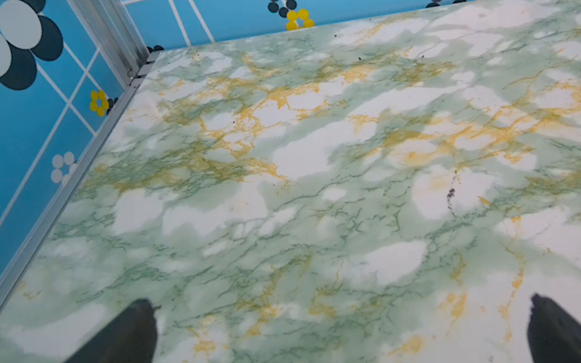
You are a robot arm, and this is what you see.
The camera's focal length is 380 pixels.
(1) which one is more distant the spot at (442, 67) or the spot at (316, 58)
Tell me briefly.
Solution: The spot at (316, 58).
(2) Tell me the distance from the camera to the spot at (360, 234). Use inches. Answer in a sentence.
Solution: It's 10.5 in away.
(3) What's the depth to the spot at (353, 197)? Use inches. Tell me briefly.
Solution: Depth: 11.2 in.
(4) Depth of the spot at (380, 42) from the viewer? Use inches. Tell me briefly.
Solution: Depth: 15.4 in.
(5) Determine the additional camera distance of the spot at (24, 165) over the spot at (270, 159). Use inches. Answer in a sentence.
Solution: I'd say 2.9 in.
